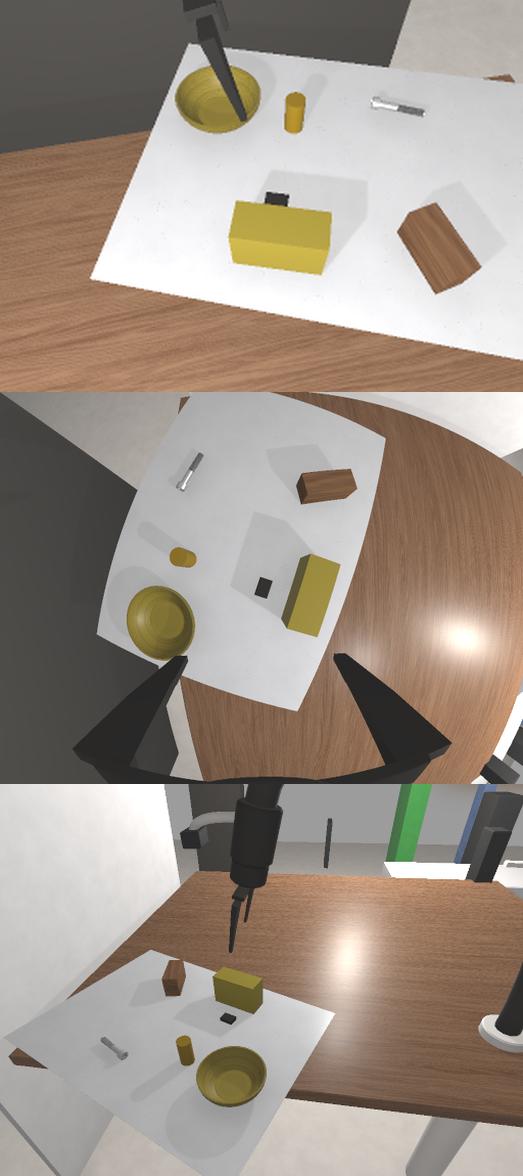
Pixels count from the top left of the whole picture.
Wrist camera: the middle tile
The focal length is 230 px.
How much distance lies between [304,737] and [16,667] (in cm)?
61.6

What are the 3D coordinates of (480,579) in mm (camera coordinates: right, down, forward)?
(545, -21, 380)

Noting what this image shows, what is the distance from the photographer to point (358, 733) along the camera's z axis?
388 mm

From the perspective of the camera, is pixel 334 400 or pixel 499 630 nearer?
pixel 334 400

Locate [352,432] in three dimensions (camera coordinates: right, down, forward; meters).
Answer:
(0.182, -0.311, 0.355)

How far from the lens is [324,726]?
1.260 ft

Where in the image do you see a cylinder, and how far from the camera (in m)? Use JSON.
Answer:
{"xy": [182, 557], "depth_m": 0.306}

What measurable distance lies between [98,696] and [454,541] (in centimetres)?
103.3

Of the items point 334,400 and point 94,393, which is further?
point 94,393

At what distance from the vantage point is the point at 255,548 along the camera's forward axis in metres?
0.362

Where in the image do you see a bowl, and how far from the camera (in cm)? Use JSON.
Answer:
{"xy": [160, 622], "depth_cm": 36.0}

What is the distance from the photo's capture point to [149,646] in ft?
1.129

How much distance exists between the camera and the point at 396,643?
379 mm

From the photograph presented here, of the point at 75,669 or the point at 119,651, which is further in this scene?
the point at 119,651

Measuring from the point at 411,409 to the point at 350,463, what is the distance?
417mm

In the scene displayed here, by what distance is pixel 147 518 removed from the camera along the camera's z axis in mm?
354

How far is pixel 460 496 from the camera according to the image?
1.209 feet

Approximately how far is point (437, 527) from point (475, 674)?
0.427 metres

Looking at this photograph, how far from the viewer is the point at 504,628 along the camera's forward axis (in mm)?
393

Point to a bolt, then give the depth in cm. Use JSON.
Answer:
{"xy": [189, 473], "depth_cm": 33.8}

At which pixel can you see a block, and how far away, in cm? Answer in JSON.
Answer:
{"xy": [263, 587], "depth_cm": 35.5}
